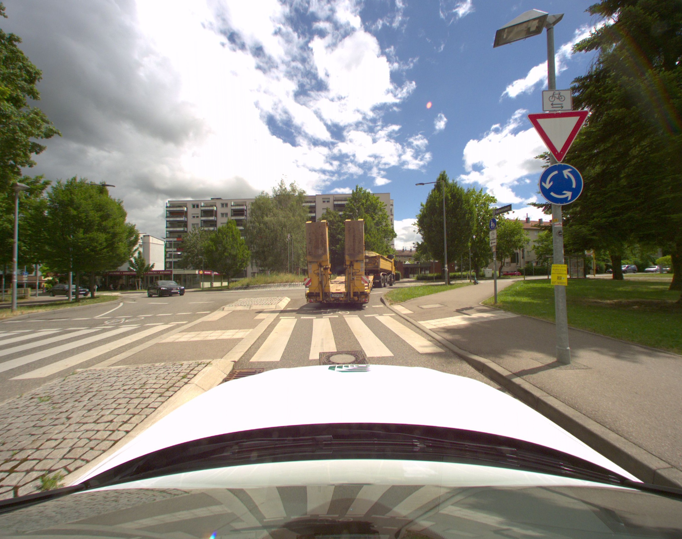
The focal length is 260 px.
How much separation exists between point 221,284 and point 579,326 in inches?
2372

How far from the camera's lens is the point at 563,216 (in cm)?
895

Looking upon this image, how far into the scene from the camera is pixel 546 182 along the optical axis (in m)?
3.69

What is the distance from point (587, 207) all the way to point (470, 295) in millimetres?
5324

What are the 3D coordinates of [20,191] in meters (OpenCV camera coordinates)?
(-13.45, -3.13, 10.55)

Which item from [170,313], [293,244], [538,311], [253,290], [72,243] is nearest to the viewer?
[538,311]

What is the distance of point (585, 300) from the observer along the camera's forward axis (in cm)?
949

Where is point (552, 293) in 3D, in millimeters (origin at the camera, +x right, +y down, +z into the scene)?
(10245, 1221, 12620)

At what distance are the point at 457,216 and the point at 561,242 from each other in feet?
42.3

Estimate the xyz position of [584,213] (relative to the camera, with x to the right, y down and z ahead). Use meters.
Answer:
(8.06, -1.82, 8.61)

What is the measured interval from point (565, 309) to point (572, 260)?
2754 centimetres

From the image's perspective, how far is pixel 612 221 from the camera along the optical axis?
25.3 ft

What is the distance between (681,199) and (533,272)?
62655 millimetres

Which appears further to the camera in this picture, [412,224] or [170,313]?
[412,224]

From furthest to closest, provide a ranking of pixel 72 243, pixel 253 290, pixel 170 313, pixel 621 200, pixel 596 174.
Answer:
1. pixel 253 290
2. pixel 72 243
3. pixel 170 313
4. pixel 621 200
5. pixel 596 174

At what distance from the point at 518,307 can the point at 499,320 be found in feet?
6.25

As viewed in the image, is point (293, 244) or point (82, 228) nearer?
point (82, 228)

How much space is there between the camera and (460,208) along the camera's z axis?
21.1m

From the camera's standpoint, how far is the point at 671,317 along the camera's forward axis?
6.25 m

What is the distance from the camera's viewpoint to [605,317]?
20.1 ft

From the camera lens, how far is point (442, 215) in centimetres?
2131

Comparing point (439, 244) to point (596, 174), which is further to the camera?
point (439, 244)

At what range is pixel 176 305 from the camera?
1339cm
